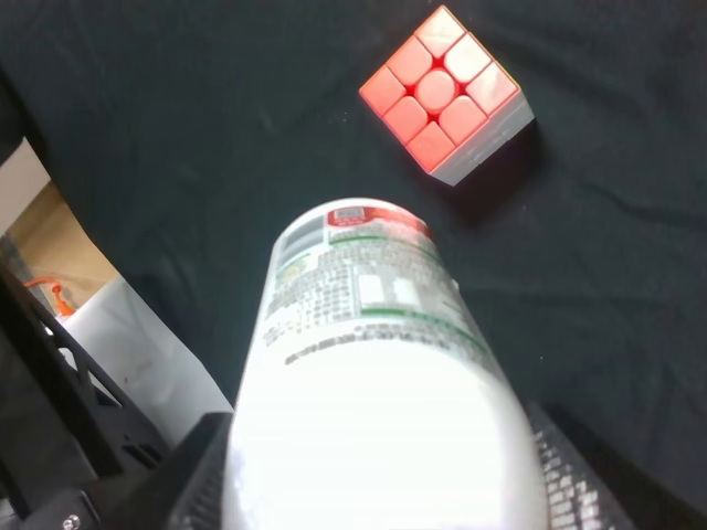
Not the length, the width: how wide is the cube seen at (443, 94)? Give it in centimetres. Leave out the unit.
7.3
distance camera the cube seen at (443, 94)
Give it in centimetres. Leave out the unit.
31.3
